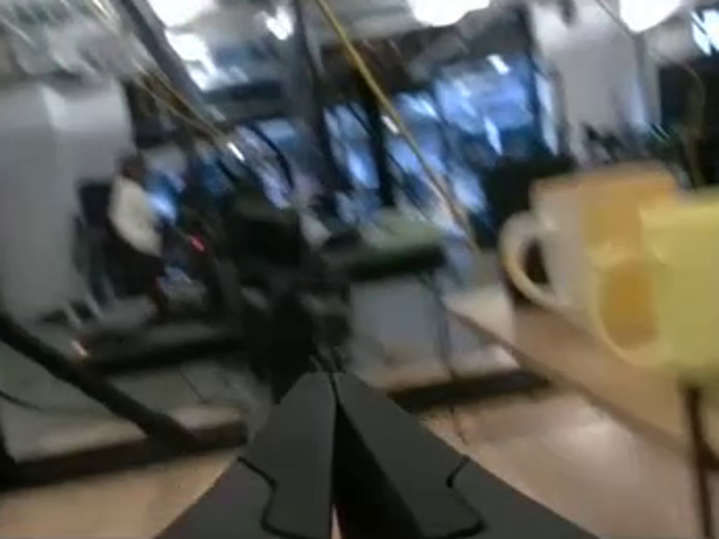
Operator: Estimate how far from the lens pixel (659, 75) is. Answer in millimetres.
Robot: 4766 millimetres
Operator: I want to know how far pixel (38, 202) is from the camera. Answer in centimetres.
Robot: 494.9 centimetres
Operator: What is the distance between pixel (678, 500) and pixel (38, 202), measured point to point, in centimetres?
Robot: 523.3 centimetres
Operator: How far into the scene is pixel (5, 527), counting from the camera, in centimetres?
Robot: 64.1 centimetres
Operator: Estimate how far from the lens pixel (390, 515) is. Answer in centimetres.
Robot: 7.2 centimetres
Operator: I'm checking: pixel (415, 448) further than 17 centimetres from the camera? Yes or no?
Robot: No
